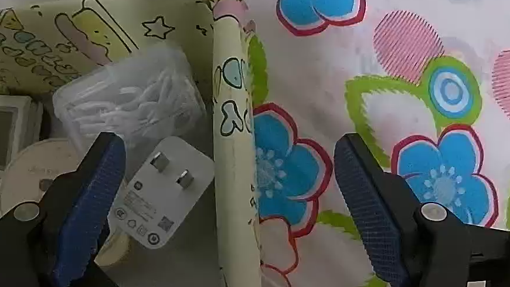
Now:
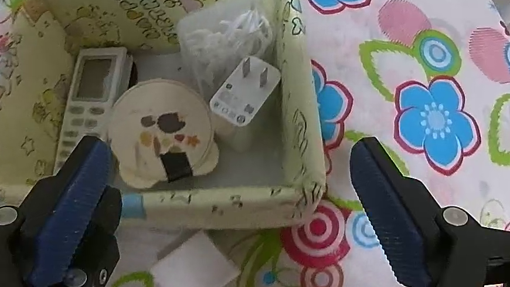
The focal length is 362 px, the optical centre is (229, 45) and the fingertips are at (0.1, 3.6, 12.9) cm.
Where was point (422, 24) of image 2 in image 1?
[433, 48]
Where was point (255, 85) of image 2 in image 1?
[175, 188]
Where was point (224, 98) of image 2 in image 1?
[131, 204]
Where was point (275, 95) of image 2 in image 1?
[207, 200]
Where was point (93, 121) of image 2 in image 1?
out of view
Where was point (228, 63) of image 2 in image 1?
[142, 143]
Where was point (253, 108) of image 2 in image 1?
[172, 222]
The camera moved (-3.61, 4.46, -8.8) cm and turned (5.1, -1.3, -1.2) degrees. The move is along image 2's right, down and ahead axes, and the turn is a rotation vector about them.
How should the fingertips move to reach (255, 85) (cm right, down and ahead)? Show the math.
In image 1: (175, 188)
Lens distortion: small
With the camera's turn undone = (175, 188) rotated by (-5.1, 1.3, 1.2) degrees = (178, 225)
Parallax in y = 225 - 85 = 140 px
Pixels from centre = 225 - 45 = 180 px
Depth = (focal length * move down - pixels from centre * move ahead) / parallax = (362 * 4.46 - 180 * (-8.8)) / 140 = (1614.52 - (-1584)) / 140 = 3198.52 / 140 = 22.8 cm
Right of the camera = (x - centre x) * depth / focal length = (255 - 229) * 22.8 / 362 = 1.6 cm
Down from the camera = (y - centre y) * depth / focal length = (85 - 45) * 22.8 / 362 = 2.5 cm
From the fingertips = (right, down, depth) - fingertips = (1.6, 2.5, 22.8) - (0.1, 3.6, 12.9) = (1.5, -1.1, 9.9) cm
Between the fingers? no
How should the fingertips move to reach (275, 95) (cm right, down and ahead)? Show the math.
In image 1: (207, 200)
Lens distortion: noticeable, but triangulation still works here
With the camera's turn undone = (207, 200) rotated by (-5.1, 1.3, 1.2) degrees = (211, 239)
Parallax in y = 239 - 95 = 144 px
Pixels from centre = 239 - 45 = 194 px
Depth = (focal length * move down - pixels from centre * move ahead) / parallax = (362 * 4.46 - 194 * (-8.8)) / 144 = (1614.52 - (-1707.2)) / 144 = 3321.72 / 144 = 23.1 cm
Right of the camera = (x - centre x) * depth / focal length = (275 - 229) * 23.1 / 362 = 2.9 cm
Down from the camera = (y - centre y) * depth / focal length = (95 - 45) * 23.1 / 362 = 3.2 cm
From the fingertips = (right, down, depth) - fingertips = (2.9, 3.2, 23.1) - (0.1, 3.6, 12.9) = (2.8, -0.4, 10.2) cm
Between the fingers? no
